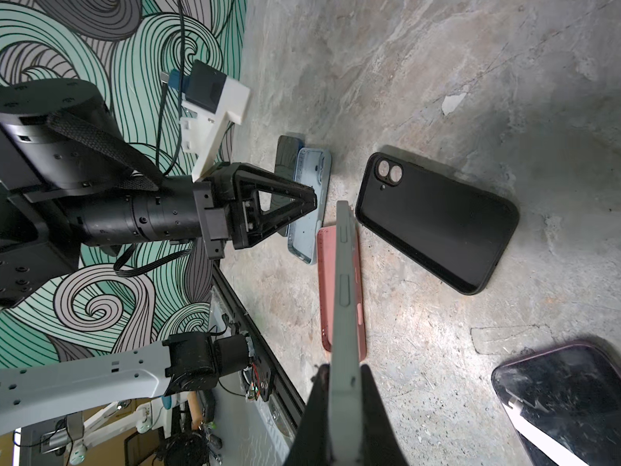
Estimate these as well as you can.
Q1. For grasp planning: is the width of the dark phone case @ (x=448, y=224) more than 11 cm?
1. Yes
2. No
A1. 2. No

Q2. If the robot picked up the dark phone case @ (x=448, y=224) and carried it to the pink case @ (x=326, y=233), would that object end up farther from the camera or closer to it than where it started?
1. farther
2. closer
A2. 1. farther

Q3. Measured against the dark phone case @ (x=448, y=224), does the pink case @ (x=326, y=233) sit left or right in the frame?
1. left
2. right
A3. 1. left

